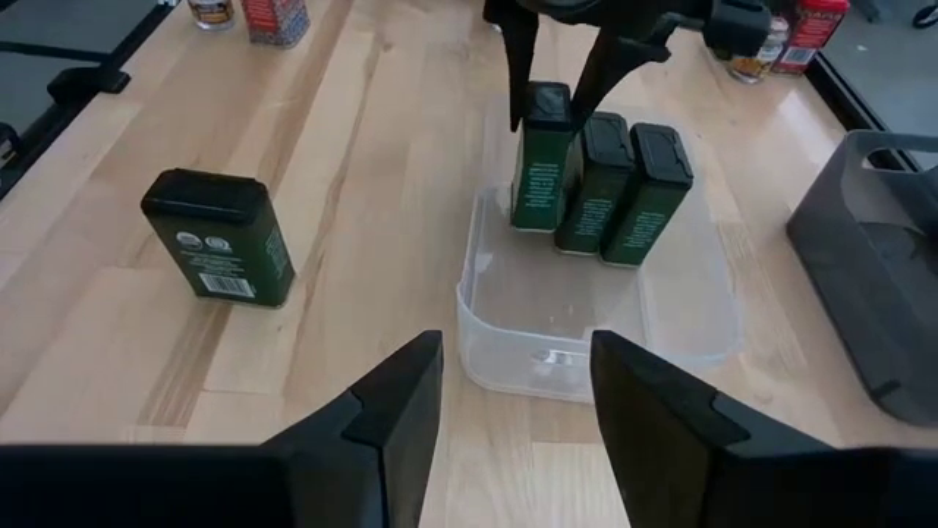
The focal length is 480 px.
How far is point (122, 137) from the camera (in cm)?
38.0
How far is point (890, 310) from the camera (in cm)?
28.4
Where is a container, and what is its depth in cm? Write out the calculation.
Location: (538, 295)
Endpoints: (468, 242), (729, 287)
Apparent size = sqrt((729 - 468)^2 + (287 - 242)^2) = 265 px
Physical size ≈ 19.4 cm
Distance from the camera = focal length * physical size / apparent size = 480 * 19.4 / 265 = 35.1 cm
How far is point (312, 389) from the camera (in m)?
0.27
